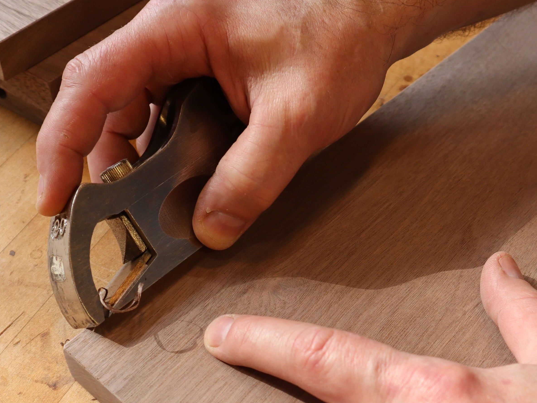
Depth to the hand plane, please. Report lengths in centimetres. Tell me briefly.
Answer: Approximately 34.3 cm.
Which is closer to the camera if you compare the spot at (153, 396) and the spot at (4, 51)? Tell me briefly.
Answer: The spot at (153, 396).
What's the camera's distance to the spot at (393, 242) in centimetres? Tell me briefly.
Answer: Approximately 36.8 cm.
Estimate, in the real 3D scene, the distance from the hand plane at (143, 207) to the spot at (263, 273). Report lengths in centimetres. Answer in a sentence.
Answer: I'd say 5.5 cm.
